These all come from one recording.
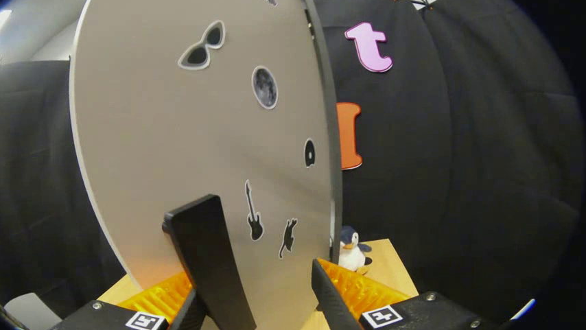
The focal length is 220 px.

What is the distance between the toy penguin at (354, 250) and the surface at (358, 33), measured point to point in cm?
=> 88.8 centimeters
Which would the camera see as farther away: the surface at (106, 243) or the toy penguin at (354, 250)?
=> the surface at (106, 243)
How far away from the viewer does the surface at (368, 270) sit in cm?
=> 66.9 centimeters
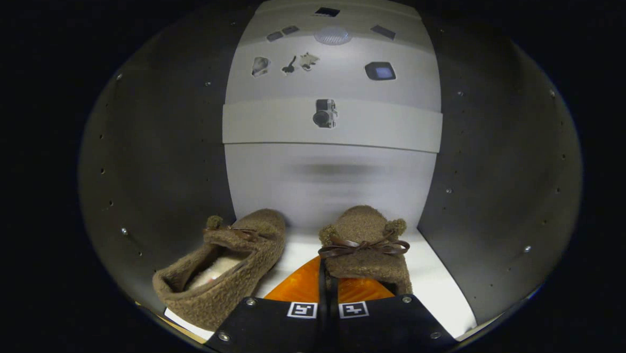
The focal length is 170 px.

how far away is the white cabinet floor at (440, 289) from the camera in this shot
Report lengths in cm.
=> 12.4 centimeters
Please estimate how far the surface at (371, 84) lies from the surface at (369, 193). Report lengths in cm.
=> 18.3 centimeters
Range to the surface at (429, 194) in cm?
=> 23.6 centimeters
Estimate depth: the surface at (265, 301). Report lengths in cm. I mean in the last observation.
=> 6.2 centimeters
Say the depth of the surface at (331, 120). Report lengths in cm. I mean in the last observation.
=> 22.4 centimeters
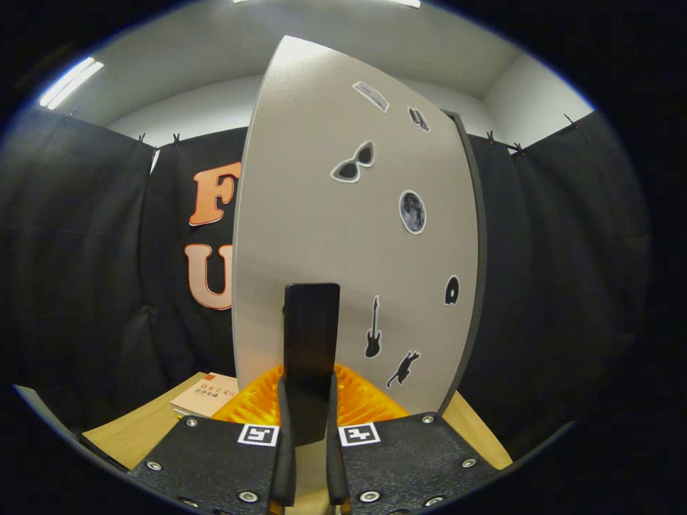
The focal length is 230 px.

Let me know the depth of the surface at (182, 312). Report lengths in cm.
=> 79.0 centimeters
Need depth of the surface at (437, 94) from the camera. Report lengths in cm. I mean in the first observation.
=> 72.4 centimeters
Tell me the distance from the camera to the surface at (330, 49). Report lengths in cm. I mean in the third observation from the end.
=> 72.1 centimeters
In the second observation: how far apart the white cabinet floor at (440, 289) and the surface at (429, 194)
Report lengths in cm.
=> 17.4 centimeters
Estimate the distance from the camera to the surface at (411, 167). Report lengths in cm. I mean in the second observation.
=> 23.0 centimeters
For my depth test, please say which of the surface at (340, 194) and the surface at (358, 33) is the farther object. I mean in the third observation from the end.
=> the surface at (358, 33)
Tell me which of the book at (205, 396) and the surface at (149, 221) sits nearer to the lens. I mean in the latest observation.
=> the book at (205, 396)
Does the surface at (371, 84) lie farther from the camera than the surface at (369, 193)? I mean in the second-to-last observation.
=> nope
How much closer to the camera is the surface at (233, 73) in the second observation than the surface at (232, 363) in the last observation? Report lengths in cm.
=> 57.0 centimeters
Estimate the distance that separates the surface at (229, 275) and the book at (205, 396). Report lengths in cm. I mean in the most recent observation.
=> 50.4 centimeters
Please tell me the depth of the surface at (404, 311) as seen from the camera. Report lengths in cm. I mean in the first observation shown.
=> 6.8 centimeters
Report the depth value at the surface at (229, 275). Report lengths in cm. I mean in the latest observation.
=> 79.1 centimeters
